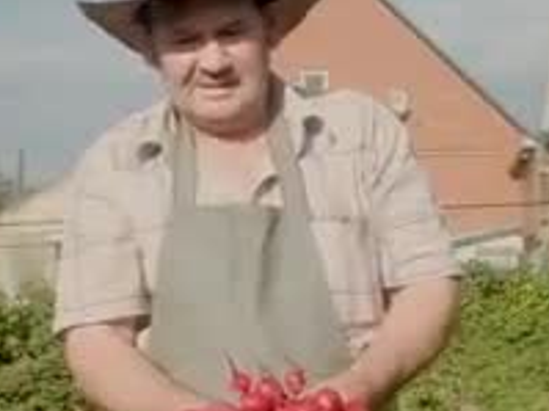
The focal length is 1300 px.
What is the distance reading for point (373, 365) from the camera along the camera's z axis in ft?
7.65

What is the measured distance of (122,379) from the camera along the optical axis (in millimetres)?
2373

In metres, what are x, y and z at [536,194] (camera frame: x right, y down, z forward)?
(5.55, -0.23, 27.44)

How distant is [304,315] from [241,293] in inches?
5.0

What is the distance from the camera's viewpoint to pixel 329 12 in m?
30.5

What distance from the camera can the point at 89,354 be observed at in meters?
2.44

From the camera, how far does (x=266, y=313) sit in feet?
8.05

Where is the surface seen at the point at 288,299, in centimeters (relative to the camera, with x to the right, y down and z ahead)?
(3, 18, 246)

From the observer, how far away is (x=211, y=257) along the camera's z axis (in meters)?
2.47

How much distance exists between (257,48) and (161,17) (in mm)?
195

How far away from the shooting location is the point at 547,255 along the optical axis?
21.2 meters

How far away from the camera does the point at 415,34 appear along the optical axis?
30.7 m

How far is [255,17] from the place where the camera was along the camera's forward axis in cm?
256

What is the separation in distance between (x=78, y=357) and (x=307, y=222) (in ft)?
1.65

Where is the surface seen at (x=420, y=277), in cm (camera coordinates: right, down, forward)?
(28, 14, 249)

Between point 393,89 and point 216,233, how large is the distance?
2823cm
